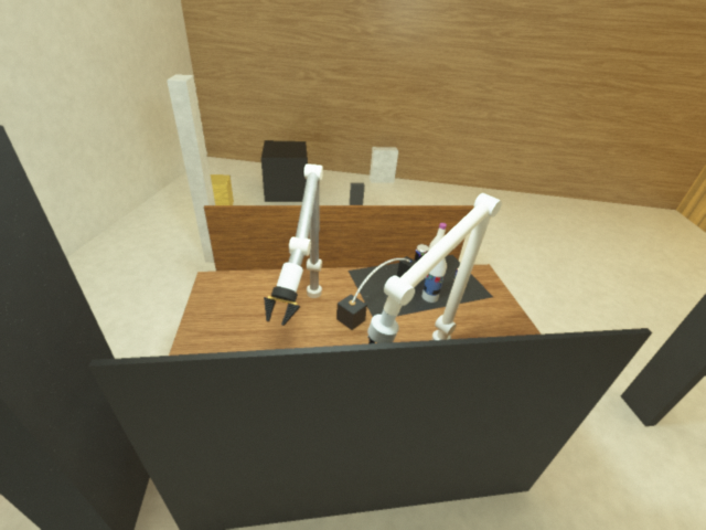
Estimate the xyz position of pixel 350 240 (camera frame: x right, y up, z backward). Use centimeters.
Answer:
(-1.7, 14.9, -216.8)

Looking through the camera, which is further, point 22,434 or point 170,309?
point 170,309

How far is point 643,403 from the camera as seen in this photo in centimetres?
201.0

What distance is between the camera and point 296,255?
3.654 ft

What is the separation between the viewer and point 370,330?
1037mm

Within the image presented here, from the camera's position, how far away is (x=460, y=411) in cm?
119.2

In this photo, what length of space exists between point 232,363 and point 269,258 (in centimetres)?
130.5

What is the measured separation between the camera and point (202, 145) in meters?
2.54

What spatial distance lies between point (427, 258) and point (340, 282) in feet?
2.62

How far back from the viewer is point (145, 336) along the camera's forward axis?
2294mm

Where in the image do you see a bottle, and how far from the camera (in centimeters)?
(434,283), 161.1 centimeters

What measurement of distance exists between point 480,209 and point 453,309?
41.6 centimetres

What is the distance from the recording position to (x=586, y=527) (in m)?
1.59

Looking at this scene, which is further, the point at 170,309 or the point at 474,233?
the point at 170,309

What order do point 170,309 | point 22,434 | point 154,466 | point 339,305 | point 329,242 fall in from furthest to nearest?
point 170,309, point 329,242, point 339,305, point 154,466, point 22,434

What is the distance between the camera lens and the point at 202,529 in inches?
57.54

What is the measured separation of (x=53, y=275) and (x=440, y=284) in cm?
138.1

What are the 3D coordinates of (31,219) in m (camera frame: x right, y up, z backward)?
(-0.841, 0.120, -0.945)
